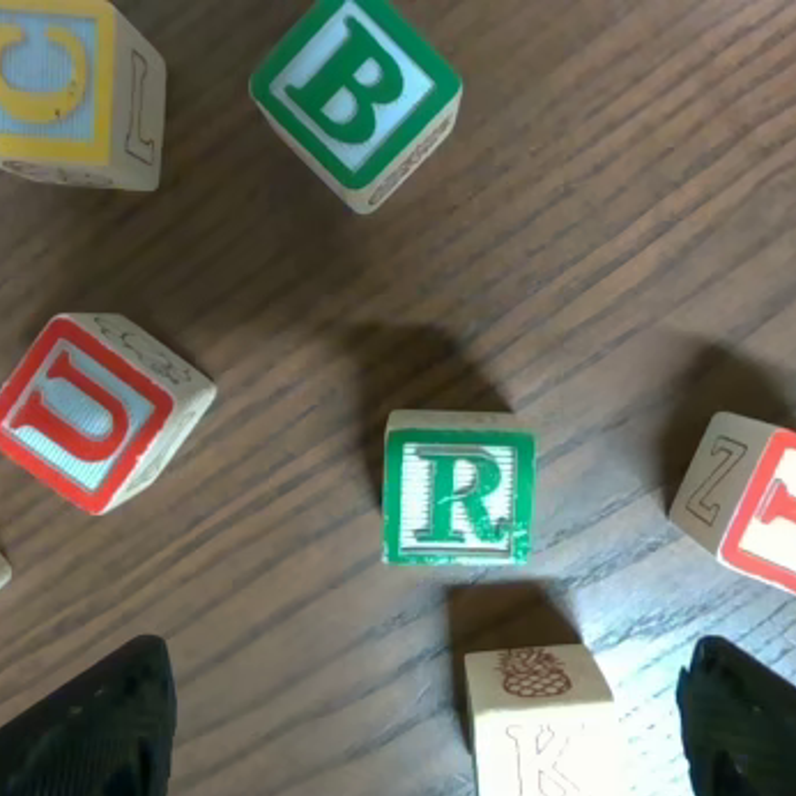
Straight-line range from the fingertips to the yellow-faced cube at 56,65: 125 mm.
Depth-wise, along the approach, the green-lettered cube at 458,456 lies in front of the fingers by 58 mm.
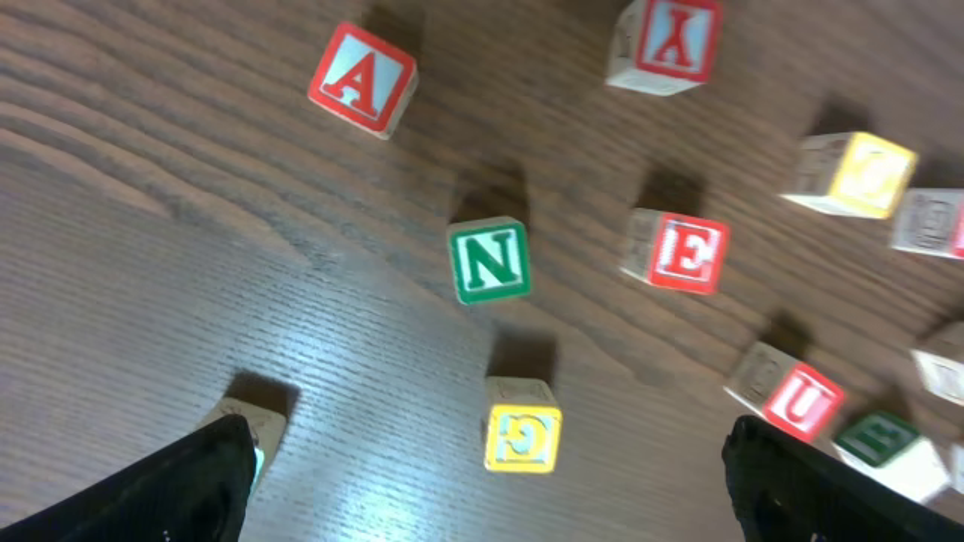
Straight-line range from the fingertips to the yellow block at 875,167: 208 mm.
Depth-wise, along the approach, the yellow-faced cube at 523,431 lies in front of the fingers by 86 mm.
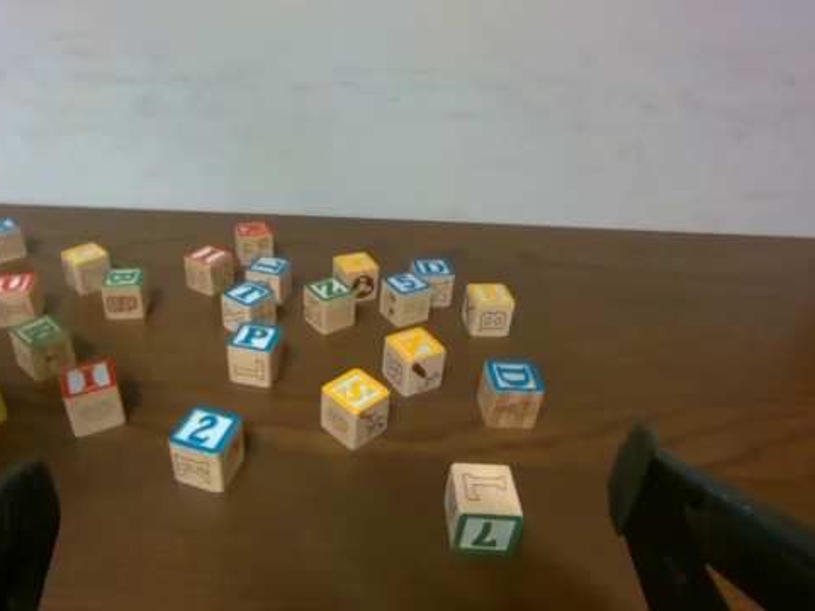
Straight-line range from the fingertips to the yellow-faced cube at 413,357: 256 mm.
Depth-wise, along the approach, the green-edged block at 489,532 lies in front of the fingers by 117 mm.
